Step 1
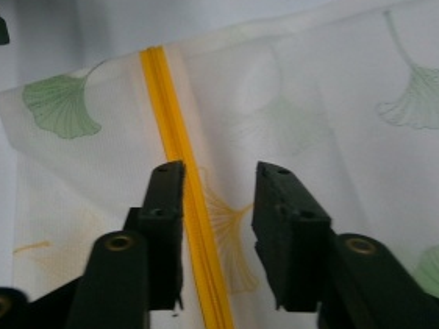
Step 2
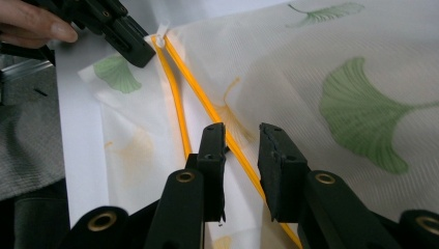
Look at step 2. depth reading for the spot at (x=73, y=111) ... 23.0 centimetres.
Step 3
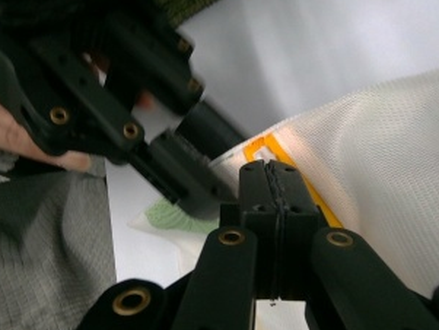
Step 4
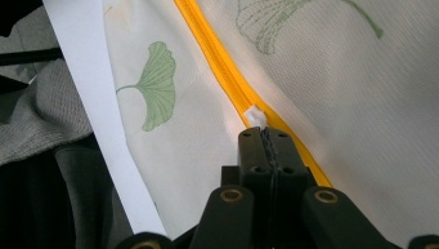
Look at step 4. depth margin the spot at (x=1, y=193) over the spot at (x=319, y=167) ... 17.1 centimetres.
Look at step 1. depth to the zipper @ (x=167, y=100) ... 17.2 centimetres.
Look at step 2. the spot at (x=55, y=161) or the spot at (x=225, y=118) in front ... The spot at (x=225, y=118).
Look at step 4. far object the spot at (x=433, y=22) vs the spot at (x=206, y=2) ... The spot at (x=206, y=2).
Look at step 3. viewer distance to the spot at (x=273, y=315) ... 13.5 centimetres.
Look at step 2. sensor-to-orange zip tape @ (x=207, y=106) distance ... 19.6 centimetres.
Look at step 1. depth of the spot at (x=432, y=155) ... 16.2 centimetres.
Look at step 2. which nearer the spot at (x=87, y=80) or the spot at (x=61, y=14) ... The spot at (x=61, y=14).
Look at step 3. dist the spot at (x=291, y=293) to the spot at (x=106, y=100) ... 9.3 centimetres.
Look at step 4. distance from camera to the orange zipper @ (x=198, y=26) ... 18.9 centimetres.
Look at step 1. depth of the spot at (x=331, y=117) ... 16.9 centimetres.
